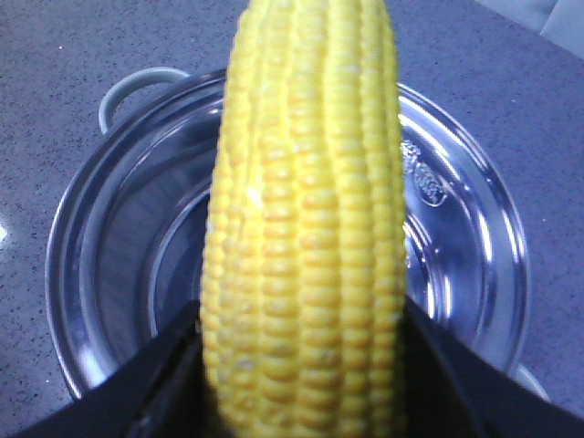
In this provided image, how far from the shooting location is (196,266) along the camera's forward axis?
0.317m

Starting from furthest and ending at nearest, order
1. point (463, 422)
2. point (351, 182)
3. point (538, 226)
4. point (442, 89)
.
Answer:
point (442, 89)
point (538, 226)
point (351, 182)
point (463, 422)

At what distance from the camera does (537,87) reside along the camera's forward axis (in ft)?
1.480

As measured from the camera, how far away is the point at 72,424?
64 millimetres

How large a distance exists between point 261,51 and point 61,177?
1.181 feet

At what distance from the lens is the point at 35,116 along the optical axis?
1.413ft

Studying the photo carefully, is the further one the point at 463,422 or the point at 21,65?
the point at 21,65

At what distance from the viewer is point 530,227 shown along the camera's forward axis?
1.239 feet

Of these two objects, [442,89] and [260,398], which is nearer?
[260,398]

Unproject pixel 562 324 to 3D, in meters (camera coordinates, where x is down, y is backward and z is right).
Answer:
(0.087, -0.340, 0.205)

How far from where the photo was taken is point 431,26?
494mm

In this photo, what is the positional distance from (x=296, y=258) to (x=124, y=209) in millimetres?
197

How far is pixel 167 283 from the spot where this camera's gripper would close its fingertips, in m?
0.207

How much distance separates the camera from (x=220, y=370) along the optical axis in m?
0.084

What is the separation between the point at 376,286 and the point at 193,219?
0.246 m

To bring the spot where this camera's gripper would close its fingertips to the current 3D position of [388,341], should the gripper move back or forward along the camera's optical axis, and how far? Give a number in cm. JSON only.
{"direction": "back", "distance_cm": 2.9}

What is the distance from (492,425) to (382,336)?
0.028 m

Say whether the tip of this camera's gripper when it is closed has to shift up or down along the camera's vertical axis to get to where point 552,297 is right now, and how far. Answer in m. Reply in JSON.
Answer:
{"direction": "down", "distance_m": 0.037}

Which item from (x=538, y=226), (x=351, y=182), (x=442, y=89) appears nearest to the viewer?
(x=351, y=182)

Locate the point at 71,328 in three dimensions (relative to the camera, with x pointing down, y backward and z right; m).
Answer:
(0.054, -0.204, -0.098)

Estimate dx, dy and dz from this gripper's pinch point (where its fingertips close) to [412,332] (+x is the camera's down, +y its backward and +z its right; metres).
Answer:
(-0.008, 0.029, 0.021)

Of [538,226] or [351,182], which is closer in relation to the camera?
[351,182]

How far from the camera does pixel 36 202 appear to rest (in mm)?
386

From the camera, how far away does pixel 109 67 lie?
46.2 centimetres

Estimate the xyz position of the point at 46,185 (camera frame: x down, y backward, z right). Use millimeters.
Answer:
(-20, -394, -212)

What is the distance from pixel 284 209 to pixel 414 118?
20.6cm

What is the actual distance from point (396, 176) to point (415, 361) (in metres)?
0.036
